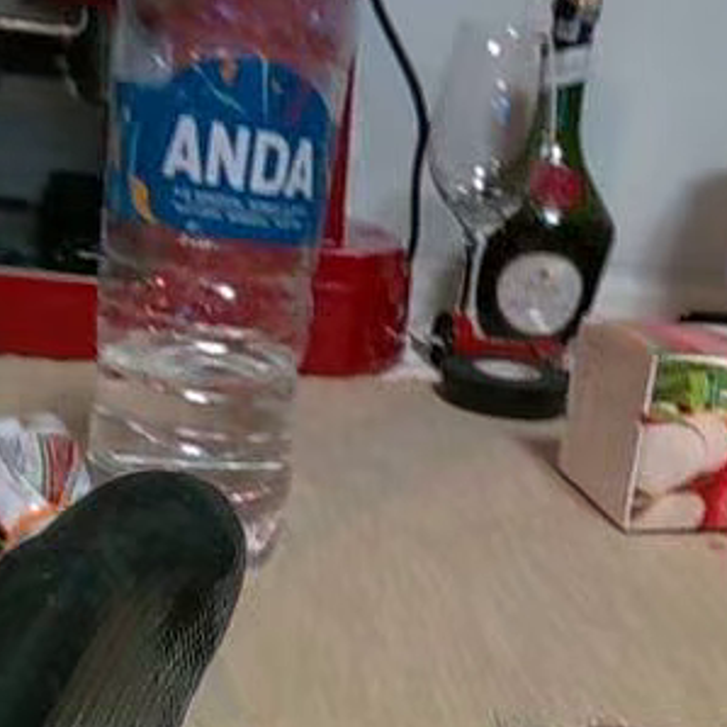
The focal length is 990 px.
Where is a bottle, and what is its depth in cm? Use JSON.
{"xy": [234, 44], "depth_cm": 24.3}
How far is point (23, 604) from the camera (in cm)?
6.8
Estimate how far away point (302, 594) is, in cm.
28.7
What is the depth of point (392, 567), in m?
0.312
